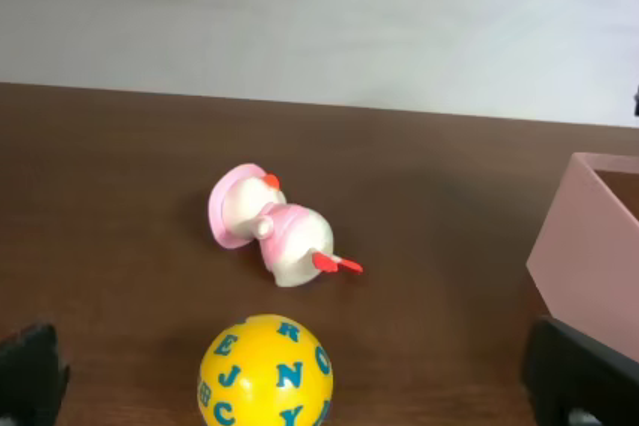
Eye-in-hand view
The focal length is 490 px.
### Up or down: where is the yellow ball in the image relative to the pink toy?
Down

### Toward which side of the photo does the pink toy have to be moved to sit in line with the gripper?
Right

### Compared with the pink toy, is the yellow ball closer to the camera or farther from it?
Closer

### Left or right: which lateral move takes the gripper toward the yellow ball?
Left

